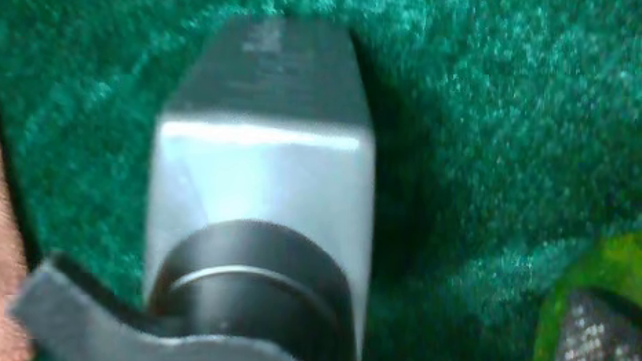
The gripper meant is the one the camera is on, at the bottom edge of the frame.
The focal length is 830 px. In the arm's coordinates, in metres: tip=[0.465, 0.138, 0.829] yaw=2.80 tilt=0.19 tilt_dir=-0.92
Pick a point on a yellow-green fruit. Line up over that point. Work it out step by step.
Yellow-green fruit: at (611, 267)
Going straight down, the gripper lands at: (231, 359)
Gap right in the picture ≈ 0.077 m
Gap up in the picture ≈ -0.018 m (measured parallel to the ground, though from here the point appears above the landing spot)
Picture right, in the arm's axes = (cos(yaw), sin(yaw)) = (cos(2.80), sin(2.80)) = (-0.942, 0.335)
Picture up, in the arm's axes = (-sin(yaw), cos(yaw)) = (-0.335, -0.942)
Move = gap right * picture right + gap up * picture up = 0.077 * (-0.942, 0.335) + (-0.018) * (-0.335, -0.942) = (-0.067, 0.043) m
Goal = tip + move = (0.465, 0.138) + (-0.067, 0.043) = (0.398, 0.181) m
Distance to move = sqrt((-0.067)^2 + 0.043^2) = 0.080 m
Already lined up (within 0.02 m)? 0.080 >= 0.02, so no
